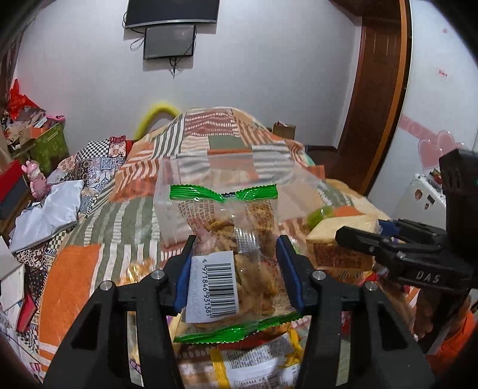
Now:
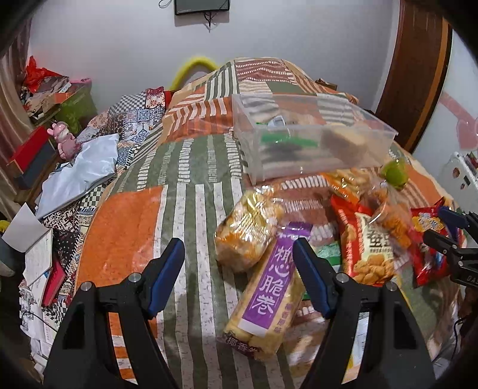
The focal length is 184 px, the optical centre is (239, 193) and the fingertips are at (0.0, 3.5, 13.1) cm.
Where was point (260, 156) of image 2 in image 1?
[176, 221]
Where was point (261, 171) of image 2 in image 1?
[174, 234]
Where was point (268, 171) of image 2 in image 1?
[182, 233]
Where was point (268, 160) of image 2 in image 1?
[182, 224]
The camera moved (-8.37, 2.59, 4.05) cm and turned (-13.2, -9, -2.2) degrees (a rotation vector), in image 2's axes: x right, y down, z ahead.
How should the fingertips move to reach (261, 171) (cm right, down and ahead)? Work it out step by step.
In image 1: (174, 234)
Lens distortion: too large to triangulate
Depth by eye ~ 22.2 cm
Right of the camera = (x - centre x) * depth / focal length = (261 - 239) * 22.2 / 184 = 2.7 cm
Down from the camera = (y - centre y) * depth / focal length = (171 - 193) * 22.2 / 184 = -2.7 cm
From the fingertips = (right, down, depth) - fingertips = (2.7, -2.7, 22.2) - (0.0, 3.5, 13.1) = (2.7, -6.2, 9.1) cm
Is that point where the fingertips would close? no
